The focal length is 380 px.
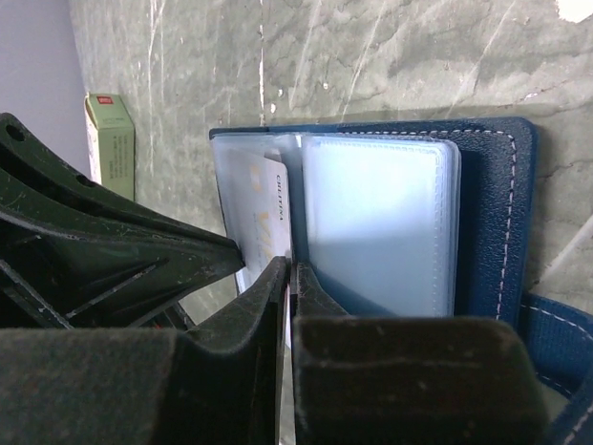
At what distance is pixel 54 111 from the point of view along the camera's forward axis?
55.6cm

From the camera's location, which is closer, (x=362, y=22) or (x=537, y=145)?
(x=537, y=145)

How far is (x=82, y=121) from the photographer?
580mm

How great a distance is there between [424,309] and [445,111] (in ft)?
0.171

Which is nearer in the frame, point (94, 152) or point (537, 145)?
point (537, 145)

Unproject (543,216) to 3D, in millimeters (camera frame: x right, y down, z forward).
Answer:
(55, -1, 81)

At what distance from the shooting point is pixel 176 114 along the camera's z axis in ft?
0.848

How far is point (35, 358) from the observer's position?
0.107 feet

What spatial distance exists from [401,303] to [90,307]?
5.73 inches

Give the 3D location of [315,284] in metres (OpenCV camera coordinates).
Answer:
(0.006, 0.018, 0.113)

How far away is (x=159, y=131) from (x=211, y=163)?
0.096 meters

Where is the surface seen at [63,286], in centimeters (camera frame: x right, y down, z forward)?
(-10.3, 2.8, 16.8)

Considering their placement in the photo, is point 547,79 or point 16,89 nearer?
point 547,79

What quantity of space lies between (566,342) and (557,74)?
5.7cm

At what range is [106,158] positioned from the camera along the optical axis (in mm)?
365

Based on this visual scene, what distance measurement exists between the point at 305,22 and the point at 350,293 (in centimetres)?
9.6

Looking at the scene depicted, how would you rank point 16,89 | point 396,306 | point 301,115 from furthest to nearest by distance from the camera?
point 16,89 → point 301,115 → point 396,306

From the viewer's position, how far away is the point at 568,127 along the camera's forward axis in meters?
0.074

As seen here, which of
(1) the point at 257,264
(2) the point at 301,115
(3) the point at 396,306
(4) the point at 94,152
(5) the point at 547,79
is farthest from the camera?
(4) the point at 94,152

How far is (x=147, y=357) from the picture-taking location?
0.032 meters

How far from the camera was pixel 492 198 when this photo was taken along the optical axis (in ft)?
0.274

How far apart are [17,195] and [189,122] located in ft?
0.388

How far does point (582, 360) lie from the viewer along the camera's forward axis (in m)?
0.077
